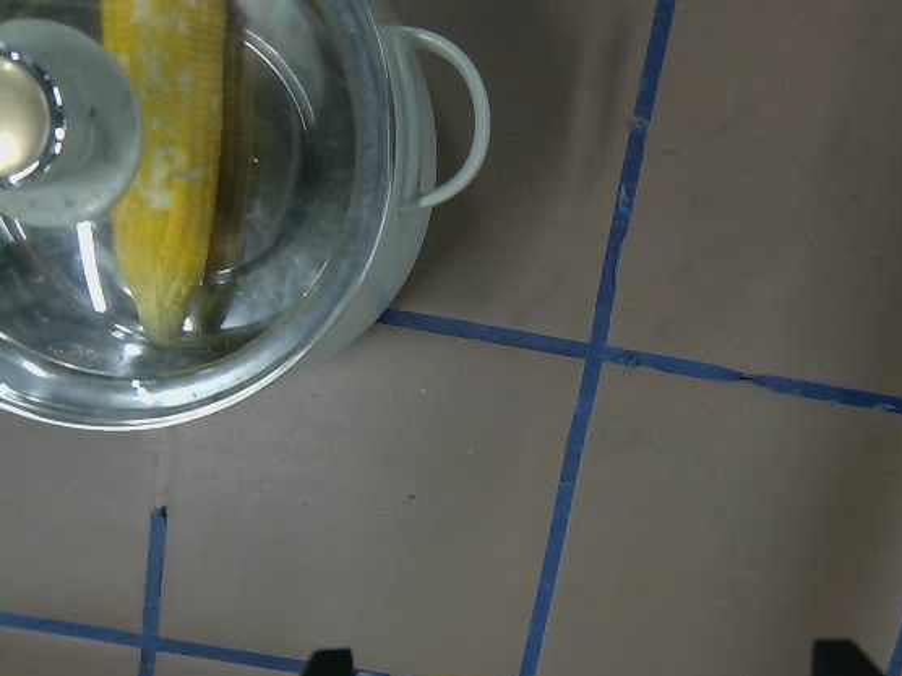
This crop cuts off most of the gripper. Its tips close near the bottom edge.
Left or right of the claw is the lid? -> left
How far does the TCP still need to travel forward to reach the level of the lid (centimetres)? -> 20.0
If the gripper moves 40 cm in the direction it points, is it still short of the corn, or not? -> no
